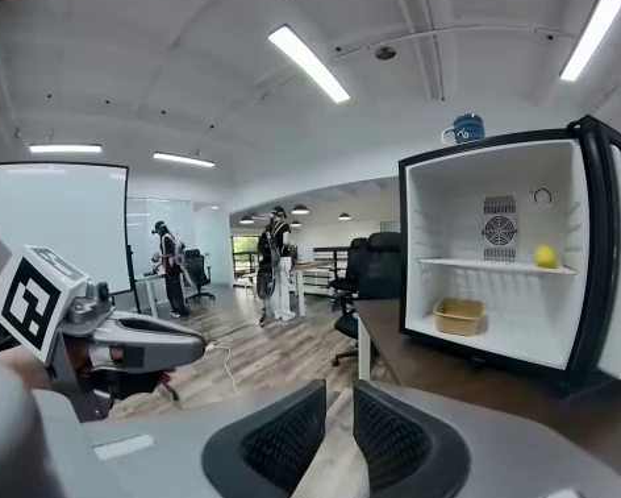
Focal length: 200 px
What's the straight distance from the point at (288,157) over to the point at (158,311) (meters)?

4.025

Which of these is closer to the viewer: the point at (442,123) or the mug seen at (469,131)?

mug seen at (469,131)

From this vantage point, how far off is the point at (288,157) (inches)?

160.0

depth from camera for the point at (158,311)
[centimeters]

338.1

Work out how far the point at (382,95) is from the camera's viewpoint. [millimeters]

2886

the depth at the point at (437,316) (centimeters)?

40.3

